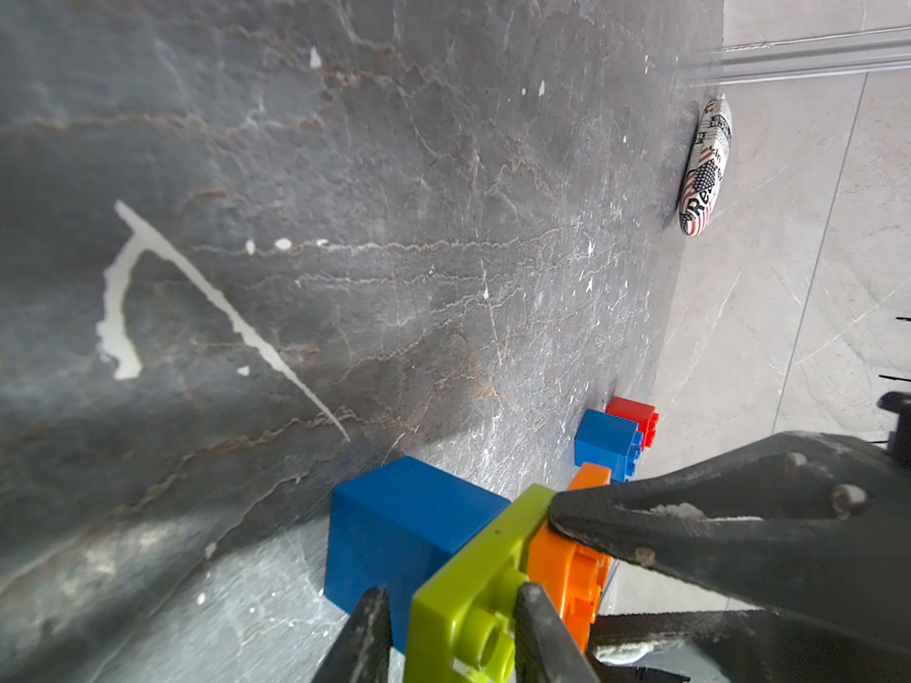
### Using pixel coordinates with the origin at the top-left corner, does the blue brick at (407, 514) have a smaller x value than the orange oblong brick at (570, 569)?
yes

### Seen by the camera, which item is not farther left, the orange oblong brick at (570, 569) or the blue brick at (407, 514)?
the orange oblong brick

